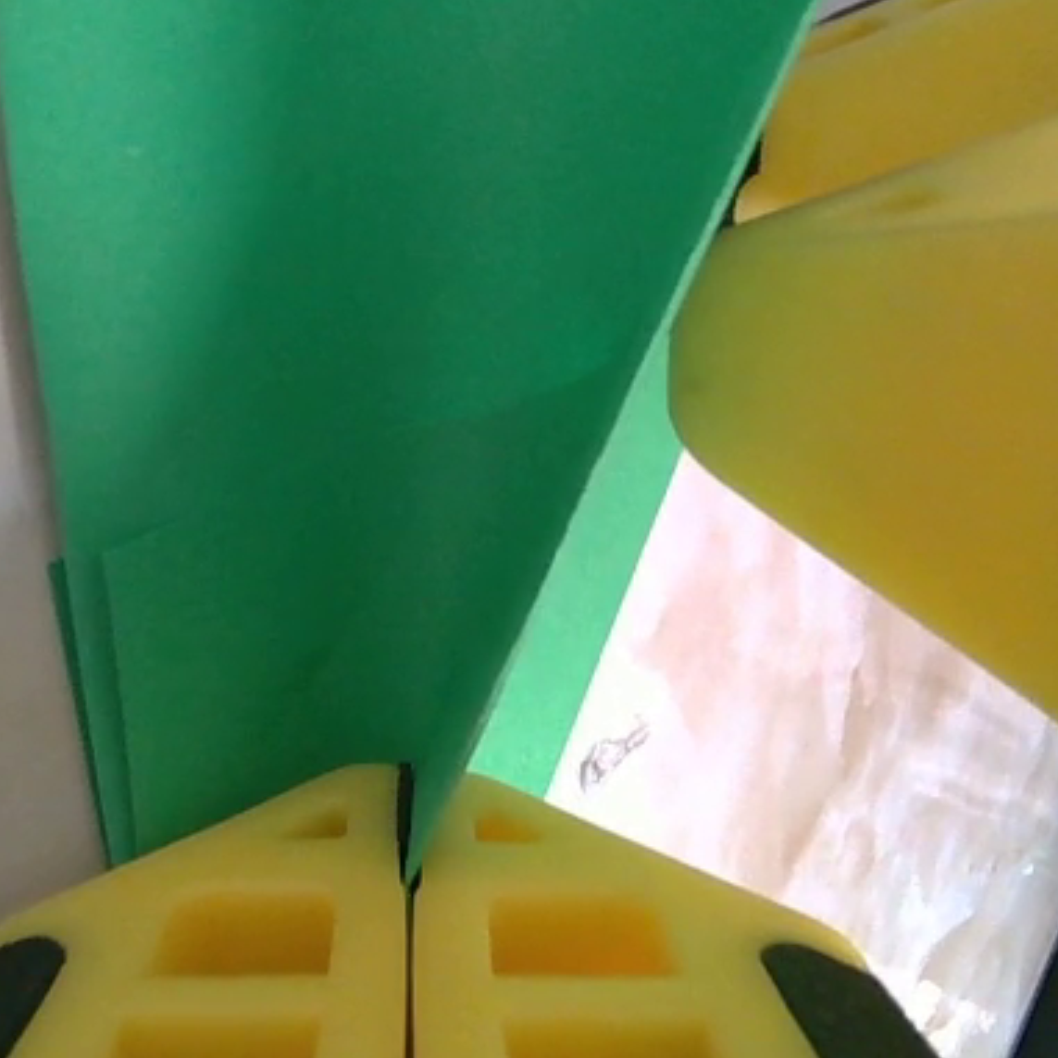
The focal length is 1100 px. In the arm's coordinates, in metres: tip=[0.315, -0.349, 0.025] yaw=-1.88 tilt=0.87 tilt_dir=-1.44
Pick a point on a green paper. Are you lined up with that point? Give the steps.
Green paper: pixel (395, 51)
Spot straight below the gripper: (348, 798)
Gap right in the image ≈ -0.008 m, after correcting for the viewing angle (in raw pixels, the point is right of the landing spot)
Gap up in the image ≈ 0.062 m
Image right, in the arm's axes = (cos(yaw), sin(yaw)) = (cos(-1.88), sin(-1.88)) = (-0.304, -0.953)
Image up, in the arm's axes = (-sin(yaw), cos(yaw)) = (0.953, -0.304)
Move = gap right * image right + gap up * image up = -0.008 * (-0.304, -0.953) + 0.062 * (0.953, -0.304) = (0.062, -0.011) m
Target = tip + move = (0.315, -0.349) + (0.062, -0.011) = (0.377, -0.360) m
Distance to move = sqrt(0.062^2 + (-0.011)^2) = 0.063 m
Lined up (within 0.02 m)? 0.063 >= 0.02, so no
